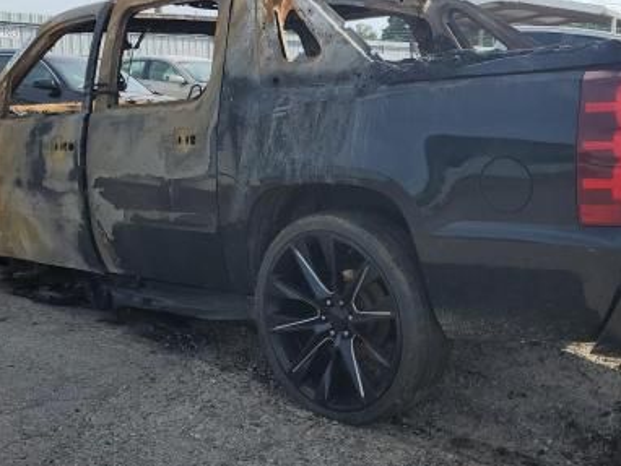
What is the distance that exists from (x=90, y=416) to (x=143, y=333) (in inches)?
44.1

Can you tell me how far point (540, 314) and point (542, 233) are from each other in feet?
1.03

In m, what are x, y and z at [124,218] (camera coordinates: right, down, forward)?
(-0.94, -0.08, 4.22)

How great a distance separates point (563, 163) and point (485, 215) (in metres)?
0.34

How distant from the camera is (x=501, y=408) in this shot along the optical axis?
360 centimetres

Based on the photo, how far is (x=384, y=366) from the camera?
3301 mm

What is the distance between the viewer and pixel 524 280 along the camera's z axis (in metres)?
2.84

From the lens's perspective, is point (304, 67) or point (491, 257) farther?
point (304, 67)

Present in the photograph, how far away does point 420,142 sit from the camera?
9.80ft

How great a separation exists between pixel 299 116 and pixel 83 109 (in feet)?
5.09

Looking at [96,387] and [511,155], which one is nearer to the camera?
[511,155]

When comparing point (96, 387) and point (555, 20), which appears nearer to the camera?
point (96, 387)

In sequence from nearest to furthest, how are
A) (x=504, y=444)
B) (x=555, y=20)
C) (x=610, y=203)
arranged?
(x=610, y=203) < (x=504, y=444) < (x=555, y=20)

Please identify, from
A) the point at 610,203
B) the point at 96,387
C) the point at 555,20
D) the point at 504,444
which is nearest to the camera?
the point at 610,203

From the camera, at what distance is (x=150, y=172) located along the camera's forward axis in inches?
158

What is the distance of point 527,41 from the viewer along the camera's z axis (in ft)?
15.4

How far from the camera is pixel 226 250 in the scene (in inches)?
151

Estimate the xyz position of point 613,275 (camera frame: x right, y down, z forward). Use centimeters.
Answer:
(99, 14, 265)

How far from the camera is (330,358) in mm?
3519

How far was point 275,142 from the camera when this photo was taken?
11.4ft

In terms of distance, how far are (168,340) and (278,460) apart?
1.58 metres

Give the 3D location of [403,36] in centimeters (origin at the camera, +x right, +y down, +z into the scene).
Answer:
(58, -121, 502)

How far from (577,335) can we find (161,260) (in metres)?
2.12
